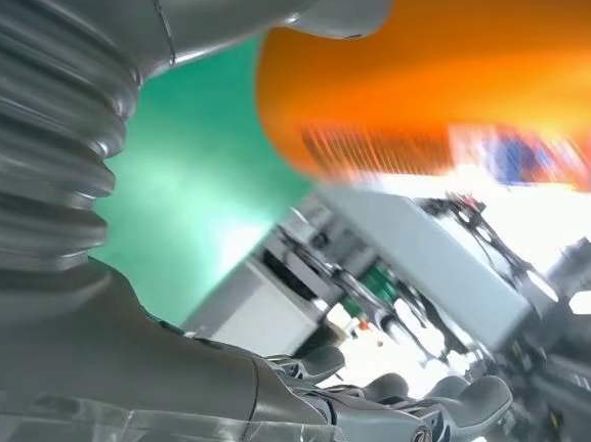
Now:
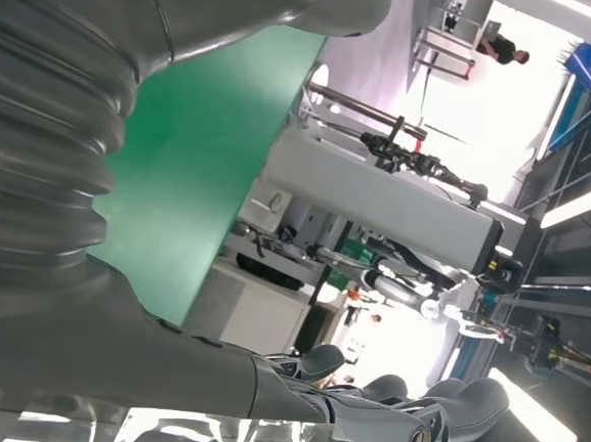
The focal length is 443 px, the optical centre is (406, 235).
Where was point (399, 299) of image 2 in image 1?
[408, 348]
